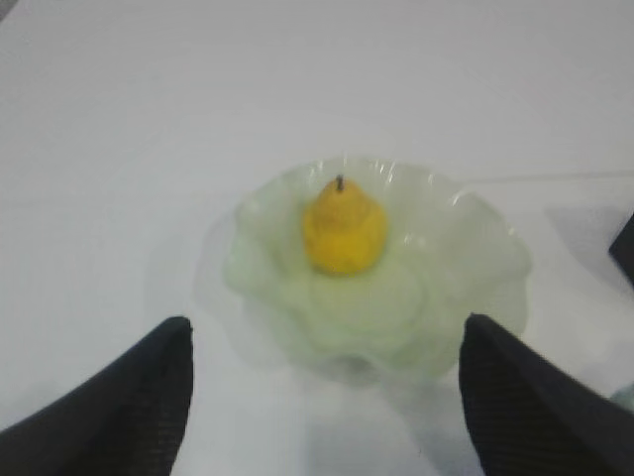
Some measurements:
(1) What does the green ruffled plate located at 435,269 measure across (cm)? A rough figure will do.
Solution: 22 centimeters
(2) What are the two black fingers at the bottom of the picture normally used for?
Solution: Gripping and picking up objects
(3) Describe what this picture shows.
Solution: A yellow pear sits in a pale green ruffled dish on a white surface, with two black gripper fingers reaching in from the bottom.
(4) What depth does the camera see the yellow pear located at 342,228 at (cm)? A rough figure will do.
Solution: 36 centimeters
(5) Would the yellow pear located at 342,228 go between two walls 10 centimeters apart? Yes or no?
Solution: yes
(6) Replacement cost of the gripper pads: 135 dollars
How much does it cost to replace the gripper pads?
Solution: 135 dollars
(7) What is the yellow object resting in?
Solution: A pale green ruffled dish
